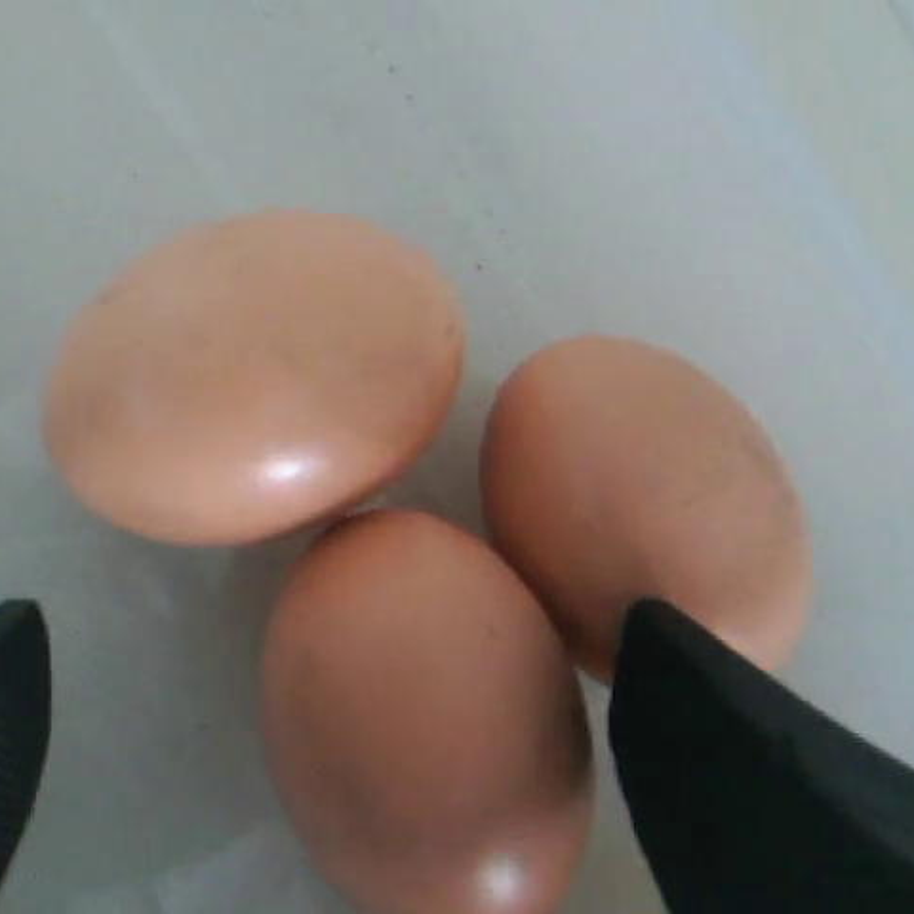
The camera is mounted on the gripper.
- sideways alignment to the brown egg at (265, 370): Left by 1.0 cm
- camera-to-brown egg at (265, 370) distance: 11.3 cm
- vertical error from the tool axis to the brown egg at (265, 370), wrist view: Up by 3.8 cm
